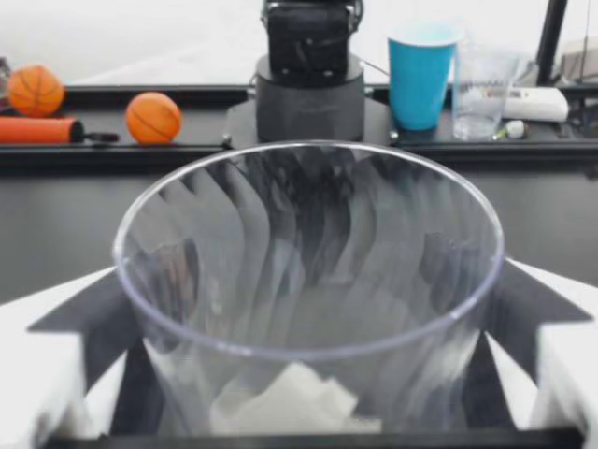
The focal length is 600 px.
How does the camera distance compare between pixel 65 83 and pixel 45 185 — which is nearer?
pixel 45 185

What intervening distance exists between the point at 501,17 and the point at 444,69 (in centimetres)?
23.0

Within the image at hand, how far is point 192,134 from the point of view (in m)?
0.730

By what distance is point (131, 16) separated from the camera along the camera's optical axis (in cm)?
87.1

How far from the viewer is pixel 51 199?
1.998 feet

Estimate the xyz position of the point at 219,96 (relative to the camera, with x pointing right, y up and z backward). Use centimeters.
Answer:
(-13.3, 16.8, -80.4)

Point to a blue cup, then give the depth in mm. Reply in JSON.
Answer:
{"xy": [420, 75], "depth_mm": 698}

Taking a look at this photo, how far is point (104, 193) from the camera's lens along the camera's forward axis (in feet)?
2.036

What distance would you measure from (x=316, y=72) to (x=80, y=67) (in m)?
0.419

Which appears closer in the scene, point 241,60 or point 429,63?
point 429,63

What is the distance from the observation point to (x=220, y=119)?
2.506 ft

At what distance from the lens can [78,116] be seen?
76.8cm

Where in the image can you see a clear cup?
(481, 90)

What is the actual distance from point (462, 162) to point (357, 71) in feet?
0.513

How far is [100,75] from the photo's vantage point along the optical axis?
34.60 inches

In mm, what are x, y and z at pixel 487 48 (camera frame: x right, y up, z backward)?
(205, 210, -721)

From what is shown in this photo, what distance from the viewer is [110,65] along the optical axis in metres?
0.891

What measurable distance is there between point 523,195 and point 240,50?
1.823ft
